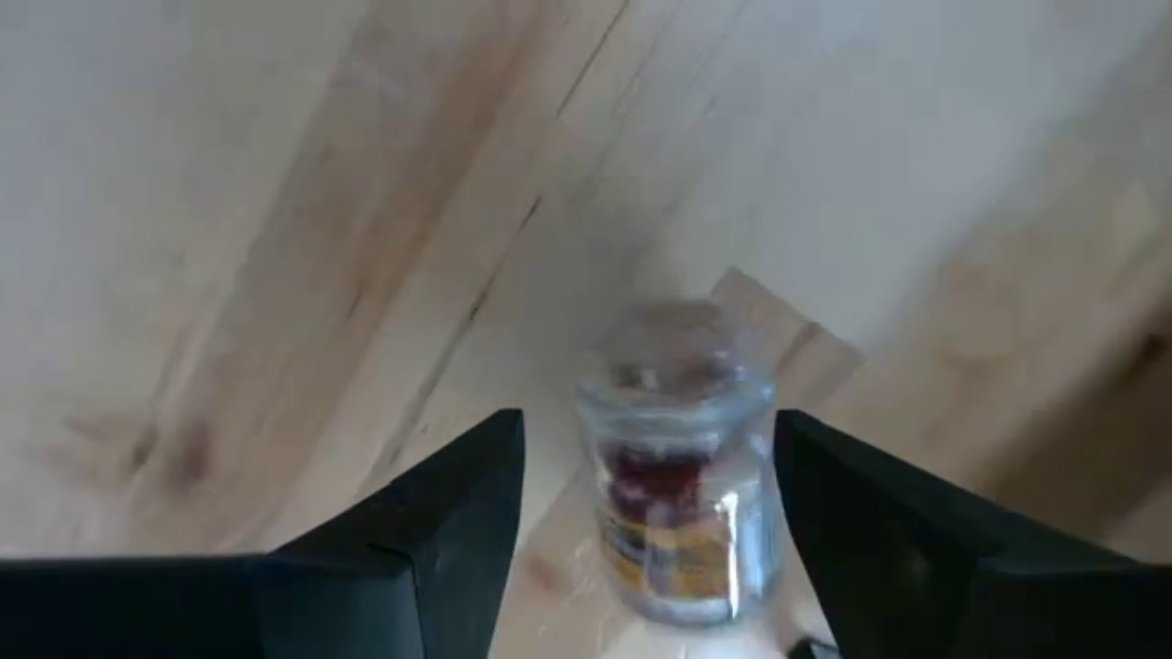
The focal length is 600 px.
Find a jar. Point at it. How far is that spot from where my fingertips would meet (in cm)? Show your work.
Where the fingertips would meet: pixel (655, 435), depth ≈ 10.9 cm
Jar: pixel (705, 487), depth ≈ 11.8 cm
Ahead = object depth − fingertip depth = 11.8 − 10.9 = 0.9 cm
Right of the fingertips ≈ 1.1 cm
Down from the fingertips ≈ 1.2 cm
Straight-line distance = √(ahead² + right² + down²) = √(0.9² + 1.1² + 1.2²) = 1.9 cm
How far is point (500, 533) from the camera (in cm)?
8.8
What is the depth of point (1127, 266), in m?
0.15
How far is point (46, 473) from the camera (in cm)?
13.2
